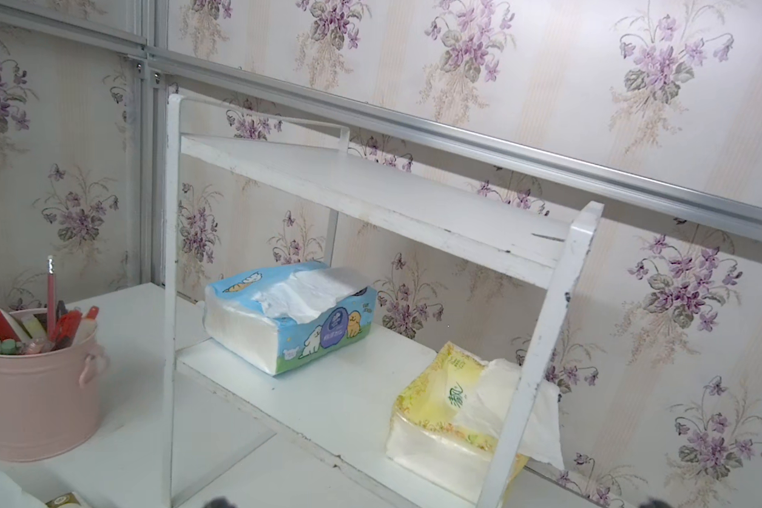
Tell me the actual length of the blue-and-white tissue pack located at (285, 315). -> 15.8 centimetres
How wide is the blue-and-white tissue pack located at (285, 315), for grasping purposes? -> 9.6 centimetres
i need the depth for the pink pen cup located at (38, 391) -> 39.5 centimetres
